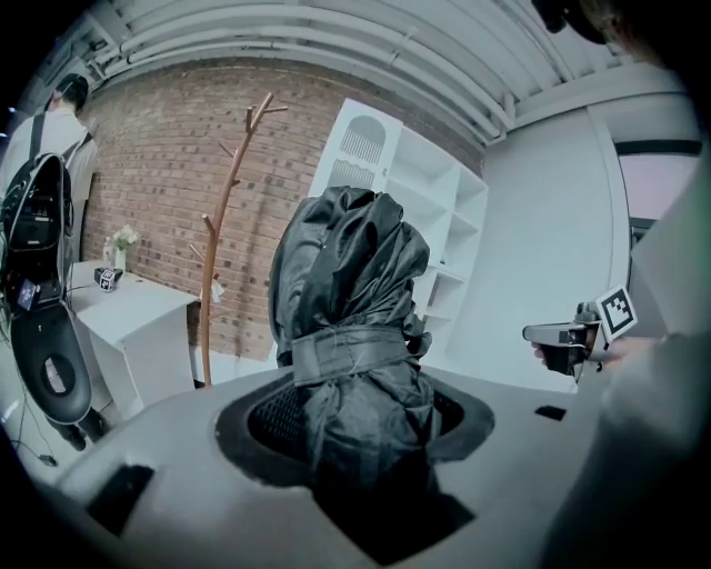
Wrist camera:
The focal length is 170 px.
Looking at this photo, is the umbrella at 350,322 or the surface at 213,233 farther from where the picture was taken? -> The surface at 213,233.
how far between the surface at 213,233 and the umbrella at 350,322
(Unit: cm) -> 64.6 cm.
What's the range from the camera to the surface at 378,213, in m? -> 0.086 m.
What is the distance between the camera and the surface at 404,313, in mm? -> 94 mm.
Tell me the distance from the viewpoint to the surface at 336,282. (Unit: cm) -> 8.0 cm.
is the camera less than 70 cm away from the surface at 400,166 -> No.
